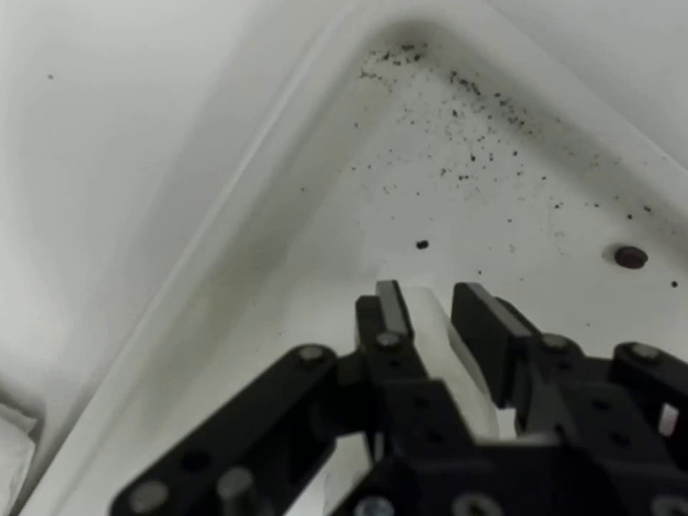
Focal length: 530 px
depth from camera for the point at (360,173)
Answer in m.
Its depth is about 0.196 m.
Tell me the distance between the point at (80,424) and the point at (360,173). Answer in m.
Estimated: 0.154 m.
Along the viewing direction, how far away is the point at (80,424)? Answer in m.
0.215 m, roughly.
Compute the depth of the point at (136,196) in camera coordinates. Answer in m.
About 0.212 m from the camera.
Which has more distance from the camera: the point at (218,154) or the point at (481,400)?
That would be the point at (218,154).
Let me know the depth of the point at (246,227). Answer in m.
Somewhere near 0.196 m.
